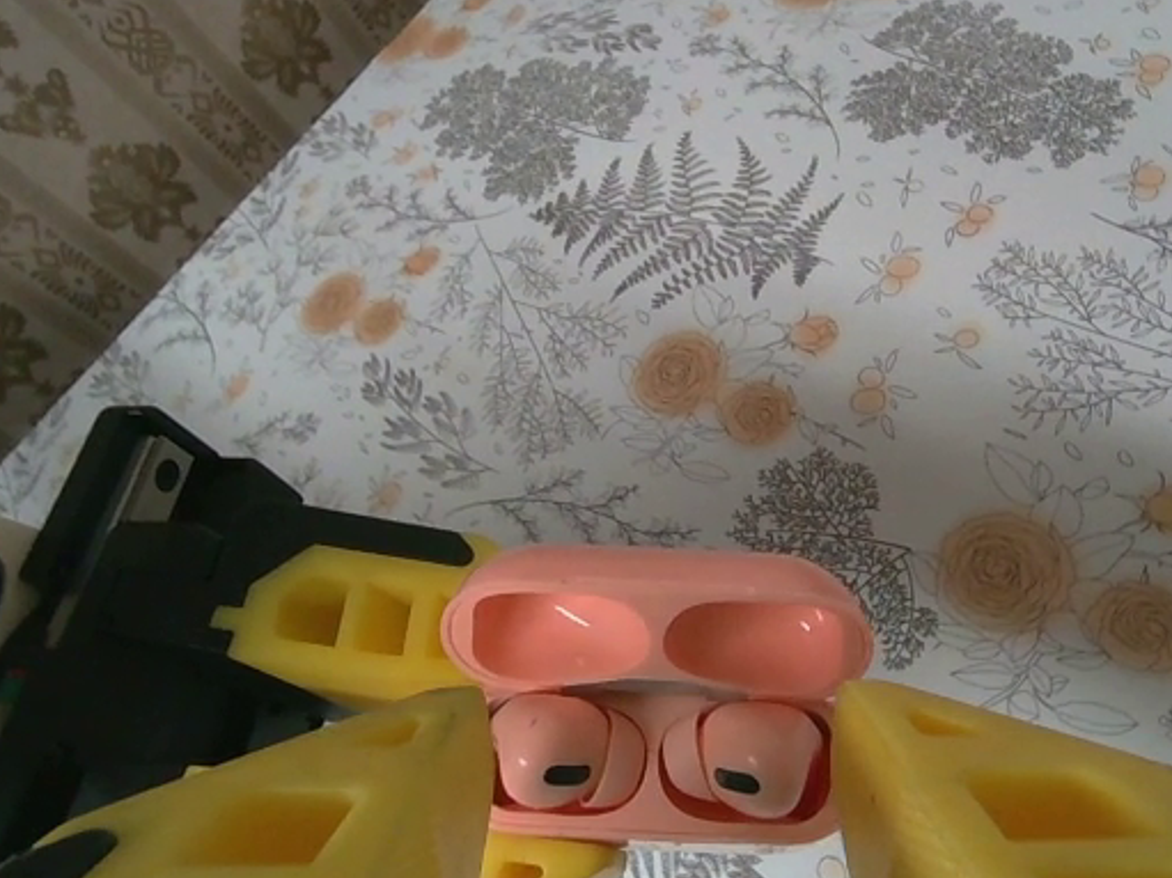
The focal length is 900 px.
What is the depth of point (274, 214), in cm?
54.8
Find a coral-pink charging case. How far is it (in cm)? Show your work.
Pixel: (661, 636)
Opposite edges: (652, 839), (660, 548)
Size in pixels = √((660 − 652)² + (839 − 548)²) = 291 px
True size ≈ 4.0 cm
Depth = focal length × true size ÷ size in pixels = 900 × 4.0 ÷ 291 = 12.4 cm
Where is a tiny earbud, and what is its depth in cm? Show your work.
Pixel: (565, 750)
Opposite edges: (566, 694), (570, 804)
Size in pixels = √((570 − 566)² + (804 − 694)²) = 110 px
True size ≈ 1.4 cm
Depth = focal length × true size ÷ size in pixels = 900 × 1.4 ÷ 110 = 11.5 cm
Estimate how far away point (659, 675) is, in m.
0.126
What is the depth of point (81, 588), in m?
0.144
